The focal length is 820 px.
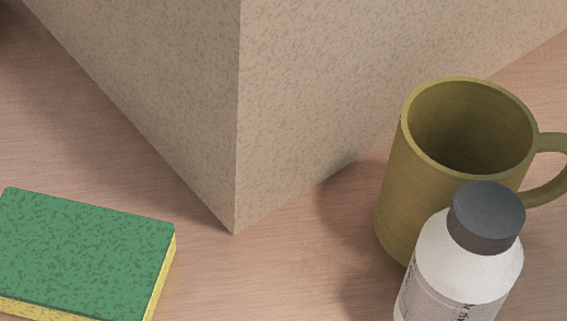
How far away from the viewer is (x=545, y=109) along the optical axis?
0.52m

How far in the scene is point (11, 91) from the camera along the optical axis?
0.50 metres

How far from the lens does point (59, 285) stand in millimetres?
393

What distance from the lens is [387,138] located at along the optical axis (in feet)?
1.62

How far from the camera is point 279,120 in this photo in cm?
39.7

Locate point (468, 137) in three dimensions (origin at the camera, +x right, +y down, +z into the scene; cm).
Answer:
(9.8, -1.2, 44.2)

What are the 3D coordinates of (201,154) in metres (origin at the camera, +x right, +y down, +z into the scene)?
(-0.043, -0.003, 0.427)

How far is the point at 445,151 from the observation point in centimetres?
45.5

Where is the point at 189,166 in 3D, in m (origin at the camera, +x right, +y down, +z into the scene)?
(-0.052, 0.003, 0.450)

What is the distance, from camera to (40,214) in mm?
418

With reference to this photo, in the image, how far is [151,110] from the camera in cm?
45.6

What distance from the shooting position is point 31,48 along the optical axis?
527 millimetres
